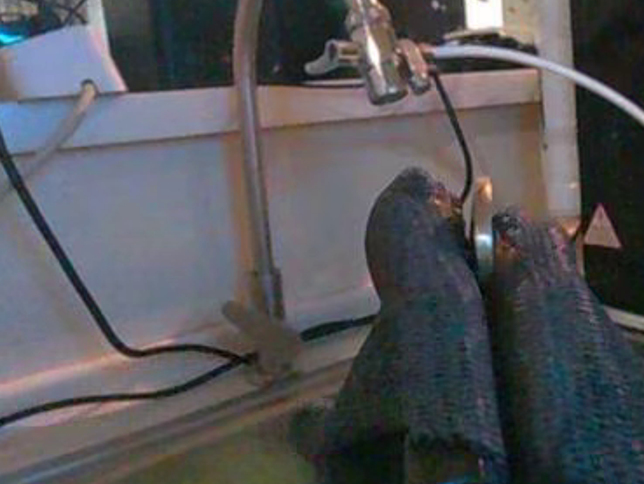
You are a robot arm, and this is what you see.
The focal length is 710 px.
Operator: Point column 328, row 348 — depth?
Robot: 0.61 m
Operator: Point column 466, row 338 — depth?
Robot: 0.07 m
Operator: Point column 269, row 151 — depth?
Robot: 0.59 m
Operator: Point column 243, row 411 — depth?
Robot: 0.53 m
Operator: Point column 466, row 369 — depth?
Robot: 0.06 m
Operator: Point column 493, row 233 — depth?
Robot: 0.09 m
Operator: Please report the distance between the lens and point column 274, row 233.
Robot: 0.61 m
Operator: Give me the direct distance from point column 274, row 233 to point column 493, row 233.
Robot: 0.52 m
